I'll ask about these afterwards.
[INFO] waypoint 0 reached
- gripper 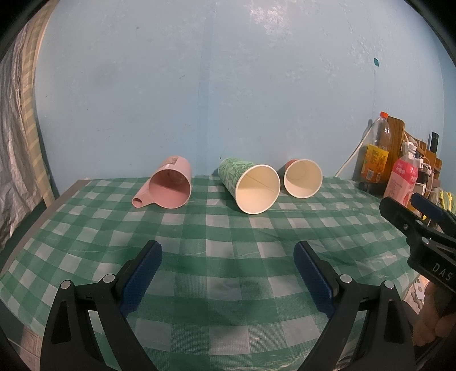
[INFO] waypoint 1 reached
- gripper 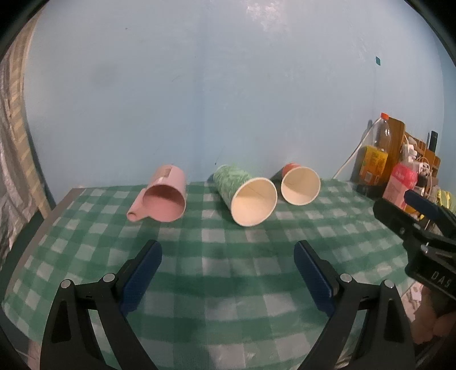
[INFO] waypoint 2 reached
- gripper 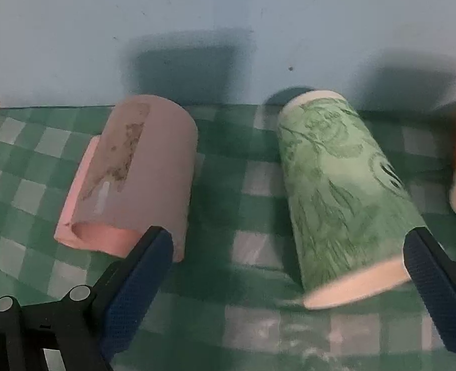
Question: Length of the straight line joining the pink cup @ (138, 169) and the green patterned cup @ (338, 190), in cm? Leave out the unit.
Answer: 10.5

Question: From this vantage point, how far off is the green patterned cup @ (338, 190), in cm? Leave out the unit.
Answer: 14.7

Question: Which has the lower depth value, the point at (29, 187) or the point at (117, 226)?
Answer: point at (117, 226)

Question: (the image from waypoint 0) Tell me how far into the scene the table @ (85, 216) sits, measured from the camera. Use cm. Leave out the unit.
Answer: 23.5

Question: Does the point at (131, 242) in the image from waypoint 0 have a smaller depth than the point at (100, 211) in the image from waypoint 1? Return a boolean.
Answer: true

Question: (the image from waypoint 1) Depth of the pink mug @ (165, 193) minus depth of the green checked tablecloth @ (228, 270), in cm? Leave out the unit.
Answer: 12.9

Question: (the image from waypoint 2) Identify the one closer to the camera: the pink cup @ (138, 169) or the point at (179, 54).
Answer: pink cup @ (138, 169)

